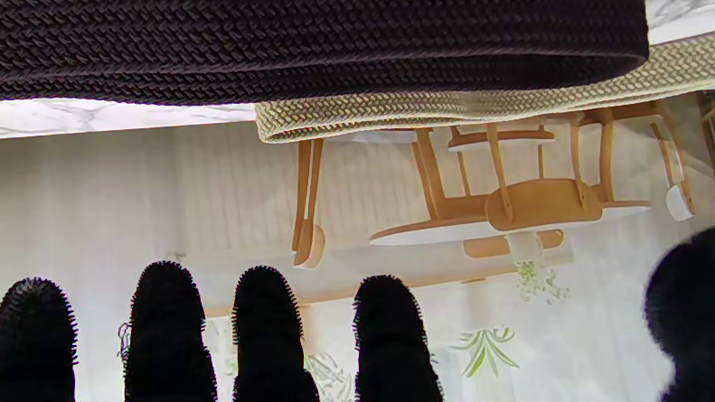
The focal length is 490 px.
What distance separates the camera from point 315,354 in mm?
500

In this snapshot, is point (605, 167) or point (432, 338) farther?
point (605, 167)

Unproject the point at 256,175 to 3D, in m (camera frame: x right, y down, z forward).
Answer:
(-0.107, -0.027, 0.509)

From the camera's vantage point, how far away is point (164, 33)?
0.18 m

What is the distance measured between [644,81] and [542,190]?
0.29m

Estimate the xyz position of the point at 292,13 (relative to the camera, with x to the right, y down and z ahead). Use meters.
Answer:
(-0.026, -0.073, 0.190)

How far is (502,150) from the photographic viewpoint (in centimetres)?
63.5

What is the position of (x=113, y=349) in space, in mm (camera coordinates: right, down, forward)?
(-226, 138, 430)

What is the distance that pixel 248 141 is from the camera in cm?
51.3

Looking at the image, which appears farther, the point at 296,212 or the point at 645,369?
the point at 645,369

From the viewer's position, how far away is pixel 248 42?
0.18 meters

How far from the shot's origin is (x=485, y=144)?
2.057ft

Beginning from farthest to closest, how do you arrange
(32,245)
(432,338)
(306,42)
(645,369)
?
(645,369) > (432,338) > (32,245) > (306,42)

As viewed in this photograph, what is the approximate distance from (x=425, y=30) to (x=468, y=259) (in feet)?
1.36

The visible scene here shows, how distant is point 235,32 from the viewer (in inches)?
7.11

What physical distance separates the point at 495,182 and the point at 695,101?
0.38 meters

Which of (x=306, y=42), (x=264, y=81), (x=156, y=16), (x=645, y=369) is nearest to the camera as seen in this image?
(x=156, y=16)

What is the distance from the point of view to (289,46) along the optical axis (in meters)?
0.19

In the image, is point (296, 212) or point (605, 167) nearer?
point (296, 212)

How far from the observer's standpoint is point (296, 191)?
522mm

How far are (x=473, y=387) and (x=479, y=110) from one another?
12.75 inches

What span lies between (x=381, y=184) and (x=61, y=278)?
34.4cm

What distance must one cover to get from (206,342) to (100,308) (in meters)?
0.10
